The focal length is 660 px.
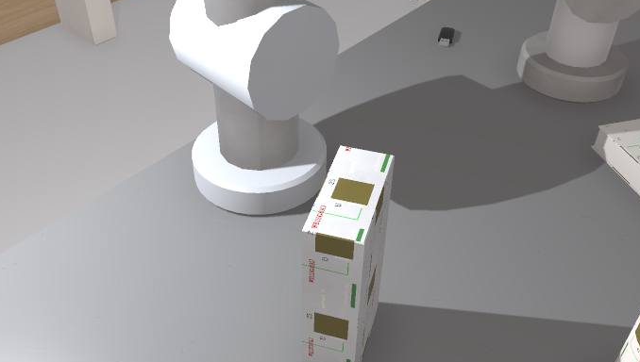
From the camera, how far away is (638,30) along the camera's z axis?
92.4 centimetres

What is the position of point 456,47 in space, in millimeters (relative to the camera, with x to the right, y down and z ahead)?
(181, -177, 880)

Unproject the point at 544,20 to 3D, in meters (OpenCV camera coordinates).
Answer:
(0.318, -0.228, 0.945)

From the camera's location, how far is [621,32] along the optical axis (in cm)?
91.9

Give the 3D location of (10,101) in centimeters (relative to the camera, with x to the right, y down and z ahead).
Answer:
(-106.2, -27.4, 223.9)

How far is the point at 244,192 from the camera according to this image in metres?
0.602

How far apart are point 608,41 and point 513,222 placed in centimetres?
28.5

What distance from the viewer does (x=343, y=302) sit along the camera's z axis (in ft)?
1.352

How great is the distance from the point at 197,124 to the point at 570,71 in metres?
1.543

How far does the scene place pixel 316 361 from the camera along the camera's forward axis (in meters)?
0.461

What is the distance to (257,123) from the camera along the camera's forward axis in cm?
58.5

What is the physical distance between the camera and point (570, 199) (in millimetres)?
649

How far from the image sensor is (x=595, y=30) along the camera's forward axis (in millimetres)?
745

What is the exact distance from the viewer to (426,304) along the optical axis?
0.545 metres
